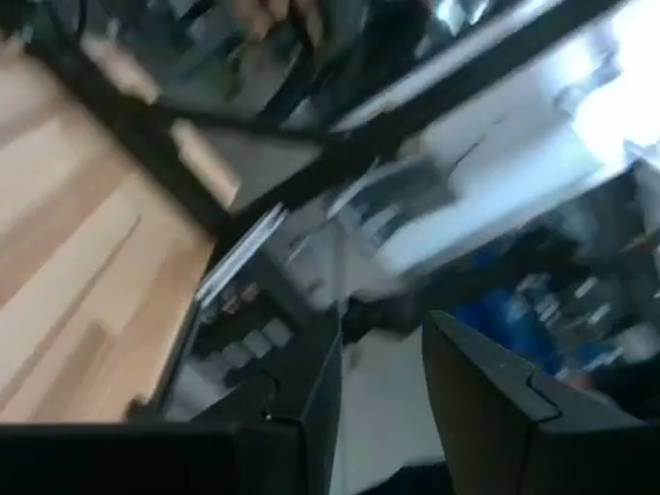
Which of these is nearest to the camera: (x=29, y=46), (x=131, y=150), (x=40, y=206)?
(x=40, y=206)

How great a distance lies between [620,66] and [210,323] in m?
4.242

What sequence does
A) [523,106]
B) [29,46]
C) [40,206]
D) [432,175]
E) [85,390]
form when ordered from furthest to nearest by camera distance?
[523,106] → [432,175] → [29,46] → [40,206] → [85,390]

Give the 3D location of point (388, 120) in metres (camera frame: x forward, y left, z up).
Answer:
(0.530, -0.069, 0.150)

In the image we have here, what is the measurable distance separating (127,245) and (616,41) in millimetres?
4370

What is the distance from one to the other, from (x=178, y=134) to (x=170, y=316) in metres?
0.304

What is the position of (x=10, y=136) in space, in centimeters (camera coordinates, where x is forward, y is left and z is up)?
(42.7, 29.7, 10.3)

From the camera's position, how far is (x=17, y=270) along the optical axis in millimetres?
366

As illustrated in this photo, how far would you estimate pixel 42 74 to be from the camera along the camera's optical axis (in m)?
0.508

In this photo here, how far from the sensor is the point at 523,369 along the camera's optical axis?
0.072m

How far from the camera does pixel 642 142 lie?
350.0cm

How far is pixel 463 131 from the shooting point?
157.35 inches

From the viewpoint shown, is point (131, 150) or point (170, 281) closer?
point (170, 281)

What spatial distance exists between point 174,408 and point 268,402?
41.9 centimetres

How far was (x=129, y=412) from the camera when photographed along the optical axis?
38.4 cm

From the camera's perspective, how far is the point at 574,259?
2.075ft

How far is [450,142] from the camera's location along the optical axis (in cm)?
402.9

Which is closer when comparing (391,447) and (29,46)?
(29,46)

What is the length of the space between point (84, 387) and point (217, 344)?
0.347 meters

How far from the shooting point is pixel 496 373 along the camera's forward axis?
0.071 meters

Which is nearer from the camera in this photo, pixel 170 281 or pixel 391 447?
pixel 170 281

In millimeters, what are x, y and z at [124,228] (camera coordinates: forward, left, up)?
(499, 224, 20)

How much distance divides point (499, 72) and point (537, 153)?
3888 millimetres
